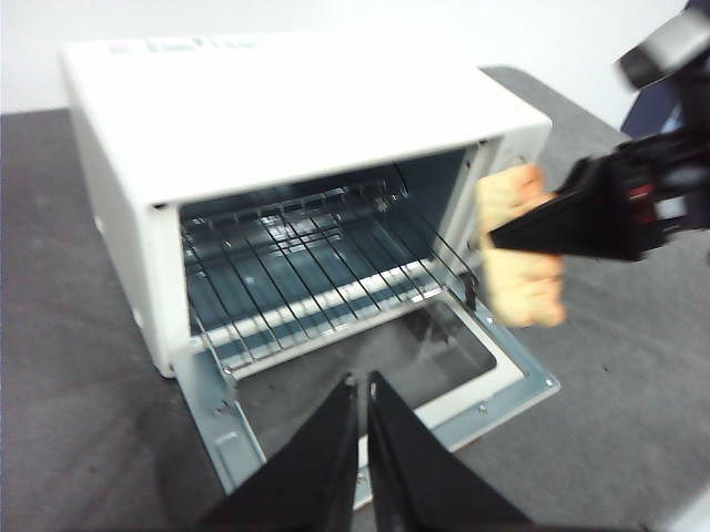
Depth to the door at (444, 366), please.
Looks like 489 millimeters.
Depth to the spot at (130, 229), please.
Looks like 313 millimeters.
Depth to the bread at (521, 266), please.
Looks like 318 millimeters.
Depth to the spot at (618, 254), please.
Looks like 298 millimeters.
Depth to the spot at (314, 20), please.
Looks like 767 millimeters.
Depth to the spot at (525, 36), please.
Looks like 1040 millimeters.
